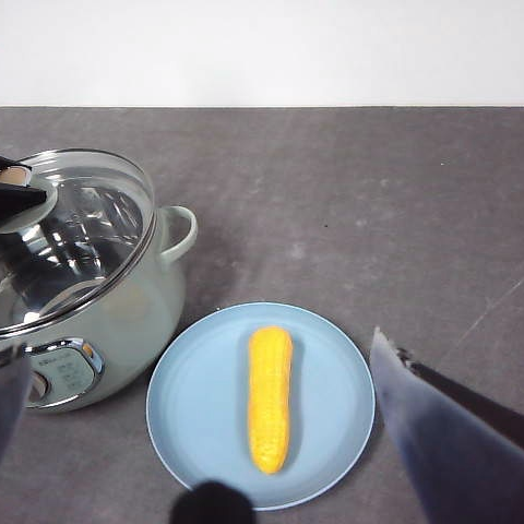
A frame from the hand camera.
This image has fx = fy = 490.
[request] How far forward along the gripper's pointing direction does the plate at pixel 187,408 sit relative to the gripper's fingertips? Answer in cm.
[reply] around 25.8 centimeters
[request] How far forward along the gripper's pointing direction does the corn at pixel 271,397 sit relative to the gripper's fingertips? Answer in cm.
[reply] around 22.6 centimeters
[request] Give the vertical distance between the gripper's pointing direction and the corn at pixel 271,397 in the hand-mounted camera view. Answer in cm.
[reply] 18.3 centimeters down
[request] Exercise: find the lateral displacement from the fingertips to the plate at pixel 187,408. Answer in cm.
[reply] 1.6 centimeters to the left
[request] Measure how far the plate at pixel 187,408 sits above or below the gripper's centerline in the wrist view. Answer in cm.
[reply] 22.0 centimeters down
